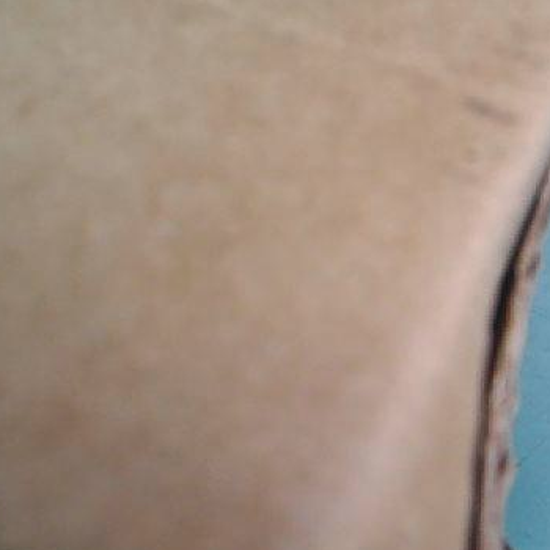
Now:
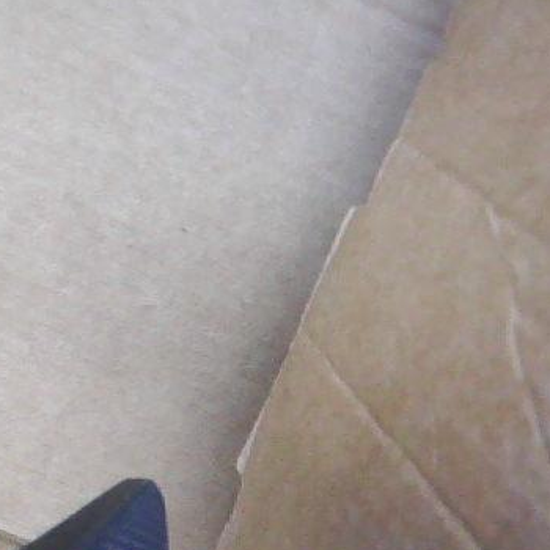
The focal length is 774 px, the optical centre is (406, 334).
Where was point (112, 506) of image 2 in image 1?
on the gripper
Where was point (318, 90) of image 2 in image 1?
out of view
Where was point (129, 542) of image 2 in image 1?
on the gripper
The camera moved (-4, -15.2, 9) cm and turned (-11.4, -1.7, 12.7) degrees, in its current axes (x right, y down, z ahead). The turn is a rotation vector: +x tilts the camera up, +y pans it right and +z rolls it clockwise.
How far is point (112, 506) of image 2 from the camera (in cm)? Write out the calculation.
In image 1: it moves with the camera, so can't triangulate
Depth ≈ 10.6 cm
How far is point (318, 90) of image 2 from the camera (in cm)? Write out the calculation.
In image 1: out of view, so can't triangulate
Depth ≈ 18.2 cm
